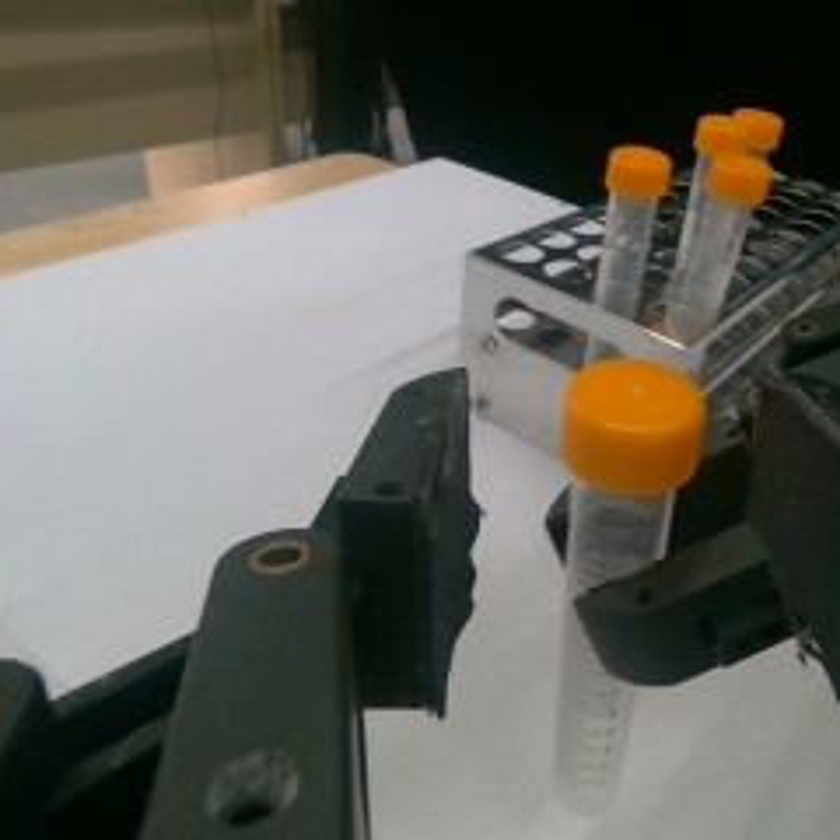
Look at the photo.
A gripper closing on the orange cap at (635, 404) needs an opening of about 0.02 metres.
